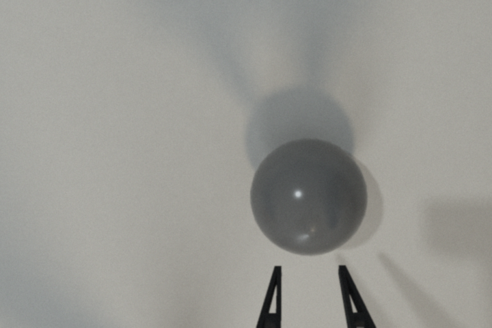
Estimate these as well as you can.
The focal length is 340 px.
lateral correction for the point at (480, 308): right
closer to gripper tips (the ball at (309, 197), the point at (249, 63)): the ball at (309, 197)
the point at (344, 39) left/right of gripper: right
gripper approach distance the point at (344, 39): 87 mm
